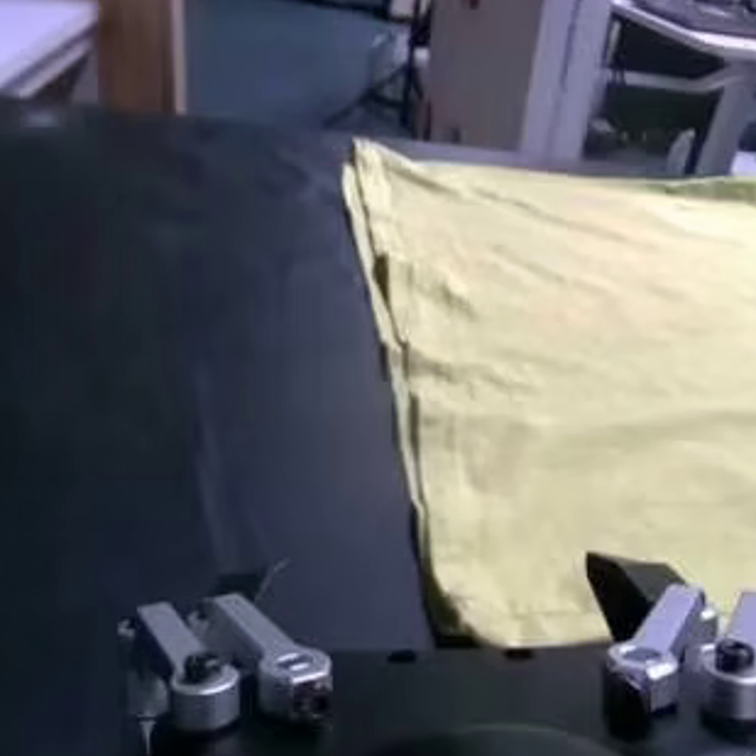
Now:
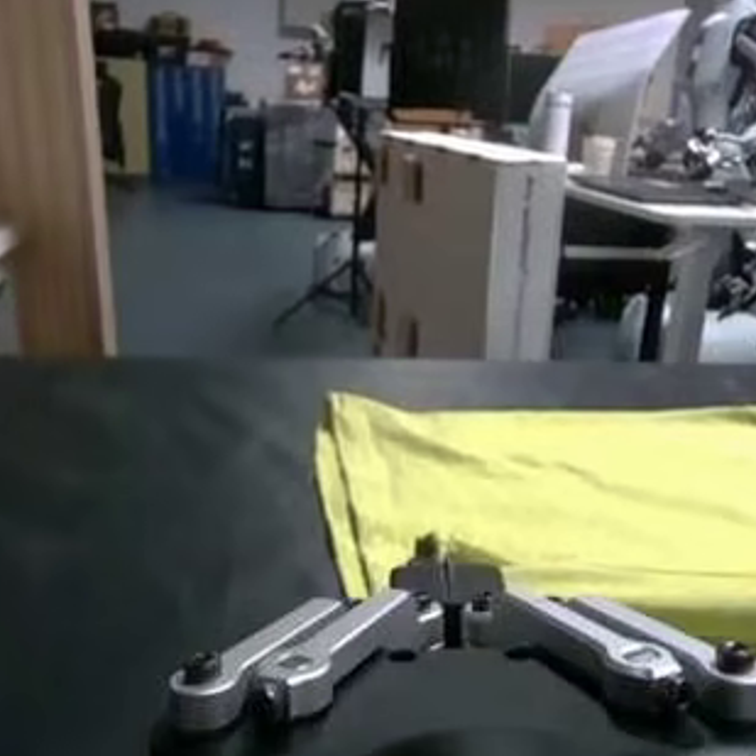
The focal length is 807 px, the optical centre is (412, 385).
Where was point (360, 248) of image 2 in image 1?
[416, 54]
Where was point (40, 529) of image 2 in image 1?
[164, 223]
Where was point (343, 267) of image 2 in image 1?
[397, 73]
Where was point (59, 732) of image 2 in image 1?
[192, 322]
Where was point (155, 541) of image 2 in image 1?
[242, 239]
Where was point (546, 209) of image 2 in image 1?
[591, 27]
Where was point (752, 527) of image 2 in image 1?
[665, 280]
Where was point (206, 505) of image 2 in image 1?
[276, 222]
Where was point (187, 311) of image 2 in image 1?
[238, 104]
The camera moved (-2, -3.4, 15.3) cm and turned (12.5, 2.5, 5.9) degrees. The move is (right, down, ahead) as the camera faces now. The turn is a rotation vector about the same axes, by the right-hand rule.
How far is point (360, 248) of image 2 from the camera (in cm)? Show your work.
Match in image 1: (416, 54)
Lens distortion: small
Without the rotation = (416, 54) rotated by (-12.5, -2.5, -5.9) degrees = (358, 248)
Parallax in x = 358 - 360 = -2 px, too small to triangulate
Depth by eye ≈ 371.4 cm
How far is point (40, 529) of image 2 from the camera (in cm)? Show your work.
Match in image 1: (164, 223)
Lens distortion: small
Without the rotation = (164, 223) rotated by (-12.5, -2.5, -5.9) degrees = (123, 428)
Parallax in y = 428 - 529 = -101 px
Pixels from centre = 428 - 385 = 43 px
Depth = (focal length * move down - pixels from centre * move ahead) / parallax = (807 * (-3.4) - 43 * 15.3) / (-101) = (-2743.8 - 657.9) / (-101) = -3401.7 / (-101) = 33.7 cm
